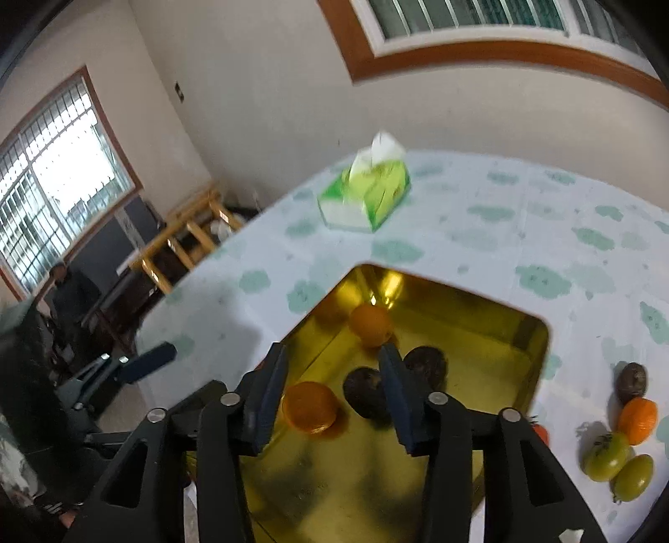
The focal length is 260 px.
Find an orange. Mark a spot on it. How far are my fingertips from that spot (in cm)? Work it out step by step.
Where the fingertips would meet: pixel (334, 354), depth ≈ 12.9 cm
Orange: pixel (370, 323), depth ≈ 20.7 cm
Forward = object depth − fingertip depth = 20.7 − 12.9 = 7.8 cm
Right of the fingertips ≈ 3.0 cm
Down from the fingertips ≈ -0.4 cm
Straight-line distance = √(forward² + right² + down²) = √(7.8² + 3.0² + (-0.4)²) = 8.4 cm
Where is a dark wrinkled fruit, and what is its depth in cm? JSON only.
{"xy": [428, 361], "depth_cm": 16.5}
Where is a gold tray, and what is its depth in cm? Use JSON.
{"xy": [349, 483], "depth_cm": 14.2}
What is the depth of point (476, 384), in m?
0.163
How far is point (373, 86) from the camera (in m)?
0.671
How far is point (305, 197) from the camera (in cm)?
53.4
